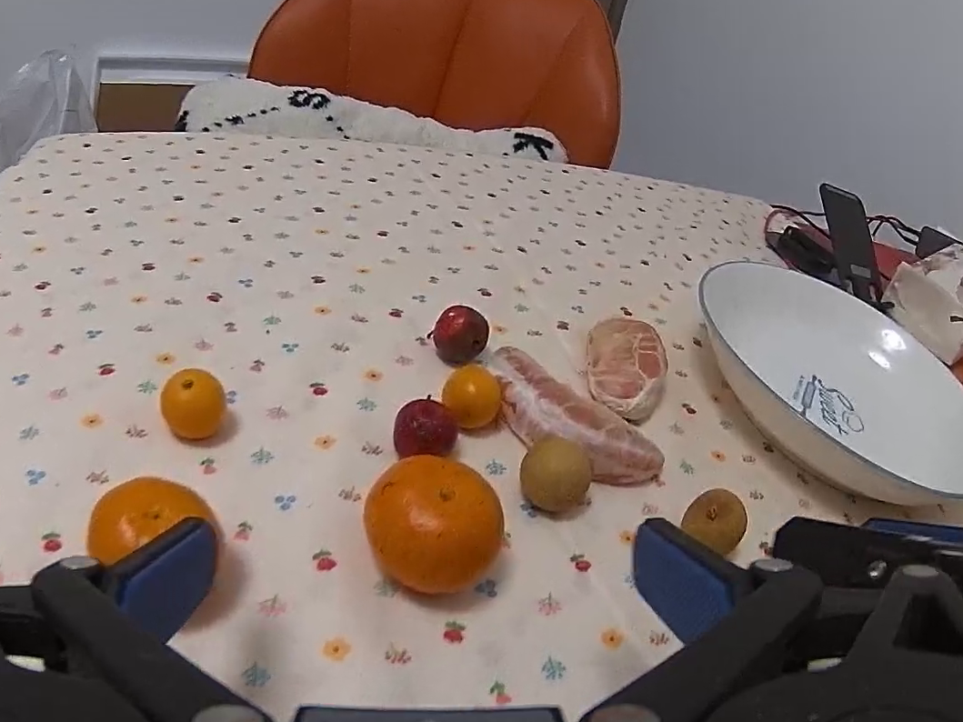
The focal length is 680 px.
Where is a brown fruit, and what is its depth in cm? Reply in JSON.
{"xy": [714, 518], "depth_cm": 23.2}
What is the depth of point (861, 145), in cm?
101.7
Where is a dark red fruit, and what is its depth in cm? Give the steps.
Location: (426, 428)
Endpoints: (394, 429), (457, 424)
Size in the image = √((457 - 394)² + (429 - 424)²) = 63 px
Physical size ≈ 2.3 cm
Distance from the camera = focal length × physical size / size in the image = 680 × 2.3 / 63 = 24.8 cm
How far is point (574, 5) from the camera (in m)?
0.79
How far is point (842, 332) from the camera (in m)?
0.39
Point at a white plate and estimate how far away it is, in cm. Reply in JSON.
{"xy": [840, 386], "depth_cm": 36.7}
